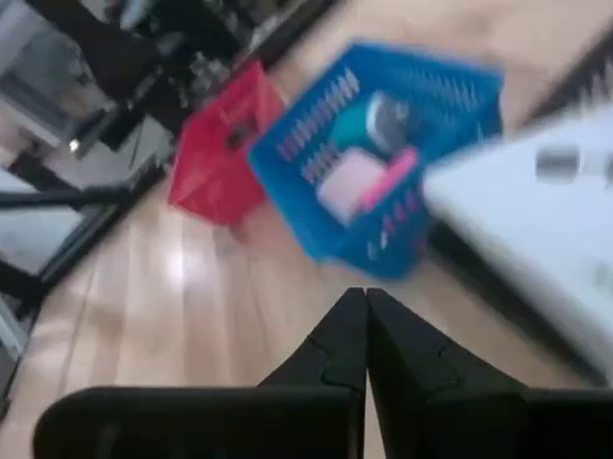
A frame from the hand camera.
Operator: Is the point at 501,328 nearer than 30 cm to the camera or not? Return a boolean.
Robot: True
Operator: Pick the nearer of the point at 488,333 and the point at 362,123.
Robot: point at 488,333
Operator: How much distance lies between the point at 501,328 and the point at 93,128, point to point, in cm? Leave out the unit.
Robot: 95.1
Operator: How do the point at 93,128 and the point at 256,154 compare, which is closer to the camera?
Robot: point at 256,154
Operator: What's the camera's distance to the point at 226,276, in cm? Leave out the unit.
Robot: 34.3
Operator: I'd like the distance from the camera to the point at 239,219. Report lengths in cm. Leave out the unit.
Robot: 38.2
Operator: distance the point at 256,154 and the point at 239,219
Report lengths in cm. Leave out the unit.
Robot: 10.1
